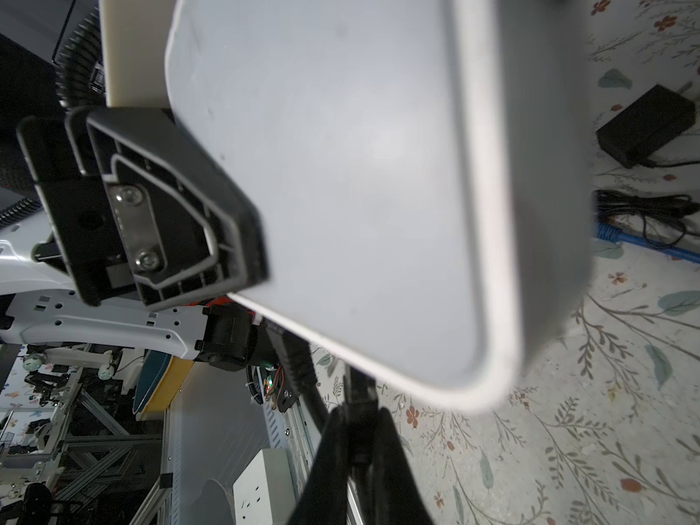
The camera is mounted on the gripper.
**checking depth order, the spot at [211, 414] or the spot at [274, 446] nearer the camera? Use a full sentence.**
Comparing the spot at [211, 414] and the spot at [274, 446], the smaller distance from the camera belongs to the spot at [274, 446].

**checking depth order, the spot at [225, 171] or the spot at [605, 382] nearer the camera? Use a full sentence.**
Comparing the spot at [225, 171] and the spot at [605, 382], the smaller distance from the camera belongs to the spot at [225, 171].

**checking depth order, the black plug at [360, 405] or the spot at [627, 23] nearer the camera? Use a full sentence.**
Comparing the black plug at [360, 405] and the spot at [627, 23], the smaller distance from the camera belongs to the black plug at [360, 405].

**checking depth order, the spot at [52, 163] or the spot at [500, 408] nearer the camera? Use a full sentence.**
Comparing the spot at [52, 163] and the spot at [500, 408], the smaller distance from the camera belongs to the spot at [52, 163].

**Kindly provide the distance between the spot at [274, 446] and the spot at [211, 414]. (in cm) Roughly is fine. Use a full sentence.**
Between the spot at [274, 446] and the spot at [211, 414], the distance is 28 cm.

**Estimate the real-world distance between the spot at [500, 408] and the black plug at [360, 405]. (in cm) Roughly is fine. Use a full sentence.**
The segment joining the spot at [500, 408] and the black plug at [360, 405] has a length of 23 cm.

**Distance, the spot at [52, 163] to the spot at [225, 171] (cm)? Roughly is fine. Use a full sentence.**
The estimated distance from the spot at [225, 171] to the spot at [52, 163] is 8 cm.

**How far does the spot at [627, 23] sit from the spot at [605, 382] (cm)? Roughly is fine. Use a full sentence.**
distance from the spot at [605, 382] to the spot at [627, 23] is roughly 32 cm

